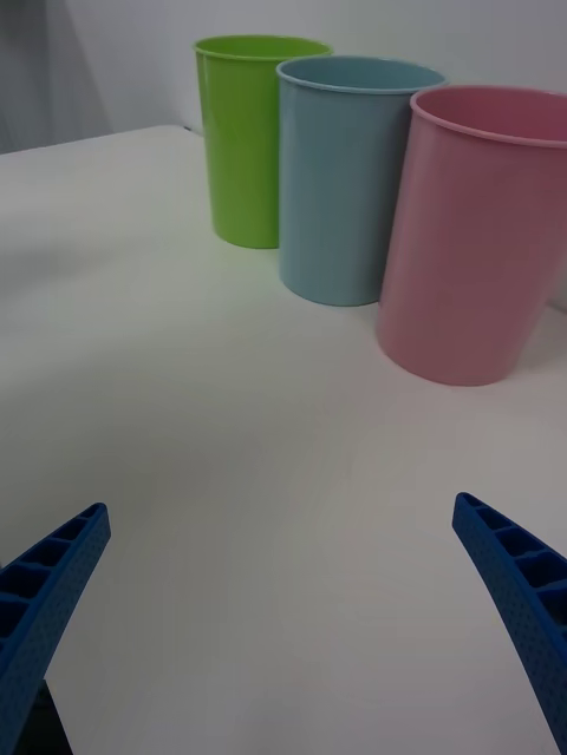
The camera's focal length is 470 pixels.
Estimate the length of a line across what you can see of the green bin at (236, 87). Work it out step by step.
Real span ~ 27.2 cm
Edges: (262, 35), (262, 247)
Span in the image = 247 - 35 = 212 px
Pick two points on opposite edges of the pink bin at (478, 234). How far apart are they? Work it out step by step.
Real span ~ 26.5 cm
Edges: (457, 383), (502, 87)
Span in the image = sqrt((502 - 457)**2 + (383 - 87)**2) = 299 px
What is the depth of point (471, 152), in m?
0.312
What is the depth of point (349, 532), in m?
0.333
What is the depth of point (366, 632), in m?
0.284
